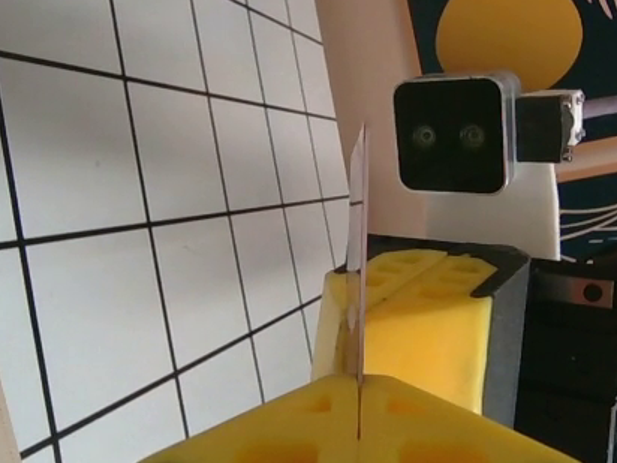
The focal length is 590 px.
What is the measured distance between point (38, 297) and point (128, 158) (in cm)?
11.3

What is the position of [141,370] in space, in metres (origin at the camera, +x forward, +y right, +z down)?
(0.376, -0.101, 0.084)

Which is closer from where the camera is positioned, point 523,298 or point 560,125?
point 523,298

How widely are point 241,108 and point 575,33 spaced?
0.434 m

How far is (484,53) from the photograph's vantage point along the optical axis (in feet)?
2.397

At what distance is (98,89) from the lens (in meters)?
0.376

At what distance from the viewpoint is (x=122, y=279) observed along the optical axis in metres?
0.373

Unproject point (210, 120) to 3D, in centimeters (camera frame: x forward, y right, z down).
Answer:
(48.7, -8.0, -9.1)

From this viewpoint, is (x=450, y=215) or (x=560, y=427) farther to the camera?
(x=450, y=215)

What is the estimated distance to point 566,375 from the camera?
0.188m

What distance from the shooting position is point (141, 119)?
409mm

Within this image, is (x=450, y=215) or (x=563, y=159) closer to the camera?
(x=563, y=159)

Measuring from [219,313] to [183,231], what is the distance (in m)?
0.071

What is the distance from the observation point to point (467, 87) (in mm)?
194

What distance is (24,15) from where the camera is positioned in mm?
330

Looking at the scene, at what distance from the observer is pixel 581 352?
188 mm
